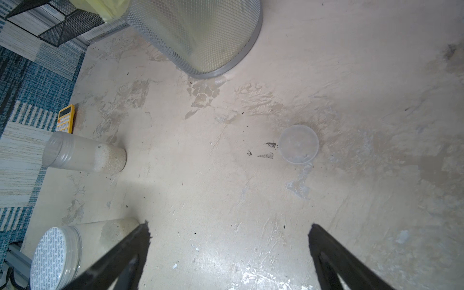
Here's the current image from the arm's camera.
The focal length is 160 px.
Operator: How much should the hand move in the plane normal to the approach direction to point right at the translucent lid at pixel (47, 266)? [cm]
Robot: left 25.2 and down 15.3
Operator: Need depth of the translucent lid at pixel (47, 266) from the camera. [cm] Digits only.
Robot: 22.4
